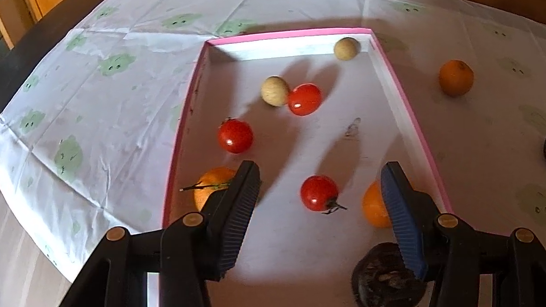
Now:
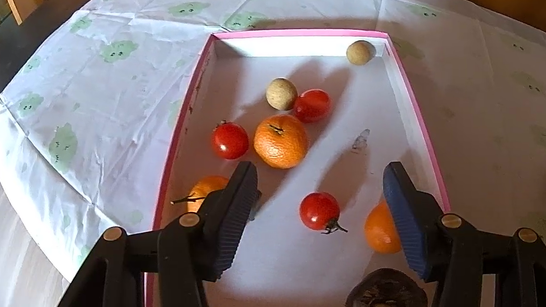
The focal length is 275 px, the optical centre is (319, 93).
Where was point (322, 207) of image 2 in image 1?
[321, 188]
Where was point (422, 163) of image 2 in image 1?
[412, 146]
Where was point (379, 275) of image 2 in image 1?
[380, 248]
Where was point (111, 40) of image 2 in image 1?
[108, 55]
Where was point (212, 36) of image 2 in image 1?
[206, 43]
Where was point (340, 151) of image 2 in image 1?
[334, 139]
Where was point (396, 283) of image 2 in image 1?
[398, 254]
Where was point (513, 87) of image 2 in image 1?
[497, 71]
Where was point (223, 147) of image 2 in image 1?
[229, 142]
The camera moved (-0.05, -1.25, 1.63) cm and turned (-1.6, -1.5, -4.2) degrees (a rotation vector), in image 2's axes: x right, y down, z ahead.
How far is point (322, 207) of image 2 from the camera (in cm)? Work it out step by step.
Same point in image 1: (321, 188)
Lens distortion: too large to triangulate
Depth by eye ≈ 15.9 cm
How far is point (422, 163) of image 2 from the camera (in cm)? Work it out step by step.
Same point in image 1: (412, 146)
Lens distortion: too large to triangulate
Depth by eye ≈ 19.2 cm
